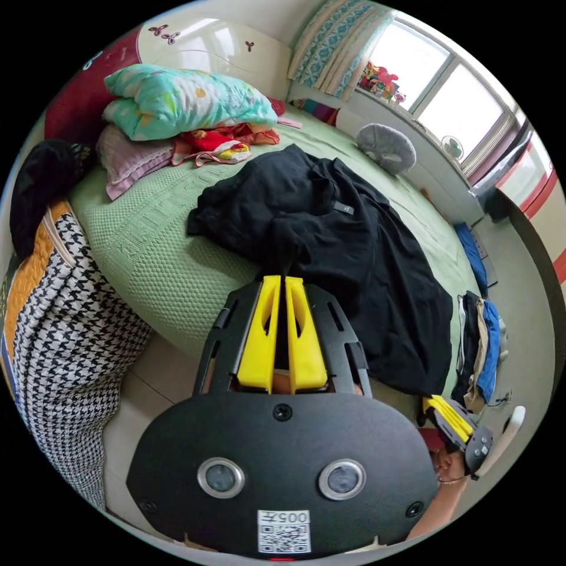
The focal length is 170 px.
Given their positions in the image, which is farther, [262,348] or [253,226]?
[253,226]

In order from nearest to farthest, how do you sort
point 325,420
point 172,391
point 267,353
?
point 325,420
point 267,353
point 172,391

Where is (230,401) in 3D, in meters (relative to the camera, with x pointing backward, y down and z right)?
(-0.048, 0.042, -0.019)

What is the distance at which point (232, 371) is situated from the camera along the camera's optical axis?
6.2 centimetres

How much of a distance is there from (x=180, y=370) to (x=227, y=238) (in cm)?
51.2

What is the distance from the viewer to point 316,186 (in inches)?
9.79

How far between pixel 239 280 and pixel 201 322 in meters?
0.068

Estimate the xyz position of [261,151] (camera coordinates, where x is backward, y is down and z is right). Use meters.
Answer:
(-0.343, -0.342, -0.060)

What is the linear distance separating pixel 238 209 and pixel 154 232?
12.6 centimetres

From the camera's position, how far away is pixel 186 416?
0.041 metres

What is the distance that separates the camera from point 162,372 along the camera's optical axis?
415 mm

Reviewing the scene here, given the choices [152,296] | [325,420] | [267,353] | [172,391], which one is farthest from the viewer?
[172,391]

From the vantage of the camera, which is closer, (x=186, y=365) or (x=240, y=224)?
(x=240, y=224)

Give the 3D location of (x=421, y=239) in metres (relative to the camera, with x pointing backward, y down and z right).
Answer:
(-0.424, -0.151, 0.453)

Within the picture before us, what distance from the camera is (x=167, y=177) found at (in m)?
0.217

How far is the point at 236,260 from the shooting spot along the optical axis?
20.7cm

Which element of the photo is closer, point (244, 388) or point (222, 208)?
point (244, 388)

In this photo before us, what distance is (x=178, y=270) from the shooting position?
180 mm

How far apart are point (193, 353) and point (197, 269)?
0.362ft

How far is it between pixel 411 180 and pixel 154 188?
1.553 metres

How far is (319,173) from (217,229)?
23.4 centimetres

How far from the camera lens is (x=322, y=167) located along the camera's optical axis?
0.941 ft

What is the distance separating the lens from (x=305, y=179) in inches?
9.70
